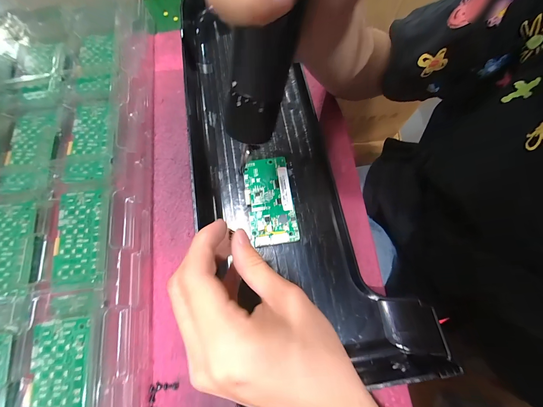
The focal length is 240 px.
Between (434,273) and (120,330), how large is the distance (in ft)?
1.177

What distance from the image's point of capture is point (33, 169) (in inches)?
10.45

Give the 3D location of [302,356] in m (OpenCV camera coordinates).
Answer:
(0.016, 0.076, 0.122)

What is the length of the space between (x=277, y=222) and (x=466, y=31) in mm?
245

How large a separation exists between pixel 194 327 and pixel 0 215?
0.272 metres

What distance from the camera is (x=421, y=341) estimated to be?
214mm

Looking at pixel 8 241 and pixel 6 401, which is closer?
pixel 6 401

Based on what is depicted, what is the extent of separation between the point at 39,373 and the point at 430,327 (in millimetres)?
335

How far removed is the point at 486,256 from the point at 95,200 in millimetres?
420

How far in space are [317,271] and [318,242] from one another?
0.029 metres

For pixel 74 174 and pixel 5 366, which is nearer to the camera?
pixel 5 366

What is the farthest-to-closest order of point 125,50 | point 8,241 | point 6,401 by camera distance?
1. point 125,50
2. point 8,241
3. point 6,401

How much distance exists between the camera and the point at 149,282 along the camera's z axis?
24.0 cm

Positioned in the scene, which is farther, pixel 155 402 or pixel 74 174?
pixel 74 174

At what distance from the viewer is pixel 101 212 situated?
0.796 feet

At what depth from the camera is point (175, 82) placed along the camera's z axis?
0.322 meters

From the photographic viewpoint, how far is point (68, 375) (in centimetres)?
19.8

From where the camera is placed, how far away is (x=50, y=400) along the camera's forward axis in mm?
193

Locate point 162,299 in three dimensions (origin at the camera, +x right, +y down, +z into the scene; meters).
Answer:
(-0.105, 0.093, 0.236)

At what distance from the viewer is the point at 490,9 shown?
0.670 feet

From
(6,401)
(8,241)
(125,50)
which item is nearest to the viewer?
(6,401)

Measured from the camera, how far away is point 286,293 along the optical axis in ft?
0.468

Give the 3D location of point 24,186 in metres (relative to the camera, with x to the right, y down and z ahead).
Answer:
(-0.265, -0.018, 0.261)
